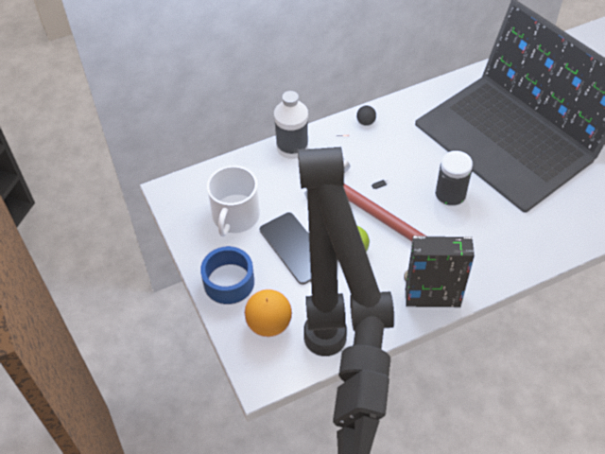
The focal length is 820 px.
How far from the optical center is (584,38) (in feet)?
6.04

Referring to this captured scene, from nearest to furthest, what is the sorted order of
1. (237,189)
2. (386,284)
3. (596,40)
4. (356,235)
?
(356,235)
(386,284)
(237,189)
(596,40)

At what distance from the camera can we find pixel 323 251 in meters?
1.22

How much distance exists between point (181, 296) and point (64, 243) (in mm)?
433

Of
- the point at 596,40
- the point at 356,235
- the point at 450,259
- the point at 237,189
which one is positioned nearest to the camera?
the point at 356,235

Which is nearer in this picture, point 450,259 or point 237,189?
point 450,259

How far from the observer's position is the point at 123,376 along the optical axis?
7.506 feet

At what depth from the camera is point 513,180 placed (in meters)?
1.59

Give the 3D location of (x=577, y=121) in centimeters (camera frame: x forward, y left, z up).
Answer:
(161.4, -54.2, 20.8)

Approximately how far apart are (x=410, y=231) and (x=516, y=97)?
1.392 feet

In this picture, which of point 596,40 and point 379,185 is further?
point 596,40

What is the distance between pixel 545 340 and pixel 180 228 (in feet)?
4.12

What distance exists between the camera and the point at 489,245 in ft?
4.96

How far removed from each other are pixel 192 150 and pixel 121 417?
2.479 ft

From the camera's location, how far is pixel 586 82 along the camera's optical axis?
156.6 centimetres

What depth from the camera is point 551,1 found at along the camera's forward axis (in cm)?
225.3

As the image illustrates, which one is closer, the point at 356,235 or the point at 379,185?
the point at 356,235

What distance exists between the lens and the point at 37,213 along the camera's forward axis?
263.5cm

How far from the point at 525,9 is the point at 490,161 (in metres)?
0.31

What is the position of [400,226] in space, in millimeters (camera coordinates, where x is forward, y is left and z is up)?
(1511, -181, 1)

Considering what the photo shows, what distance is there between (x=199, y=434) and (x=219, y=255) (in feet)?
2.90

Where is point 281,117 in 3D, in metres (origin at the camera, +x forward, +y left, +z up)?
(1.567, 0.041, 0.209)

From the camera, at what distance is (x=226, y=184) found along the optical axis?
5.112 ft
